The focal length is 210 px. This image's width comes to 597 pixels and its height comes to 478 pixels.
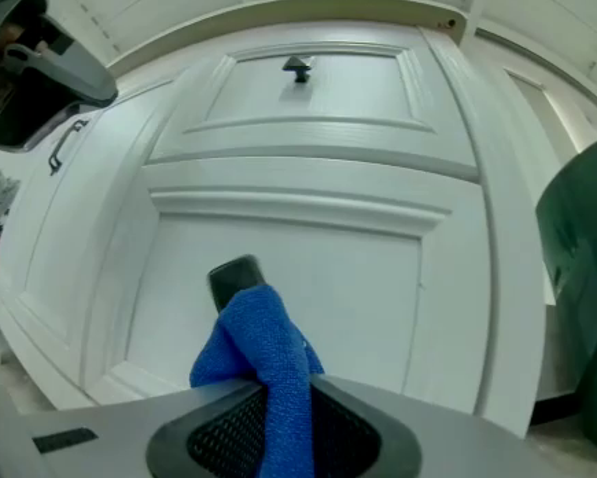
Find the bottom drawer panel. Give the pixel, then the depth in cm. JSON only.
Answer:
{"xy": [302, 283], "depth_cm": 12.1}

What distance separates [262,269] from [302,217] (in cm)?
4.2

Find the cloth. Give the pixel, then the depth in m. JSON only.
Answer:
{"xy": [271, 420], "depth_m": 0.078}

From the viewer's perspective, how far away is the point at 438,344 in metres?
0.096

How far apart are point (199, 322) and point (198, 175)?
0.112 metres

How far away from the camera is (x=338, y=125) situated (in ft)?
0.515

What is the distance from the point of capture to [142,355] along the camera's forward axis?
113mm

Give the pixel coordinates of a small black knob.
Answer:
[297, 65]

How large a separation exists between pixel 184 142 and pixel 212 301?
0.498 ft

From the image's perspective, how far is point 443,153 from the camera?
0.453 ft

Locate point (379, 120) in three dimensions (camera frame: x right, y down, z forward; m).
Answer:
(0.065, -0.097, 0.156)

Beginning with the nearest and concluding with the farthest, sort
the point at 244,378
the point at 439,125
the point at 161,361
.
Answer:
the point at 244,378, the point at 161,361, the point at 439,125

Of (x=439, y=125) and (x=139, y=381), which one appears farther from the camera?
(x=439, y=125)

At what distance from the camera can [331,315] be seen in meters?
0.112

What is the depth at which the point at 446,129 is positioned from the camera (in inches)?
5.81

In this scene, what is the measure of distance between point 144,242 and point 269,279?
11.0cm

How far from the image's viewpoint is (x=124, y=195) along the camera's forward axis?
16.5 centimetres

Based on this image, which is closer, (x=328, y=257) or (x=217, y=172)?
(x=328, y=257)

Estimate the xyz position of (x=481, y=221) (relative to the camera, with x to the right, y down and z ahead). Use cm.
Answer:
(12.2, -1.6, 11.6)

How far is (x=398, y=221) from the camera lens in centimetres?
12.4
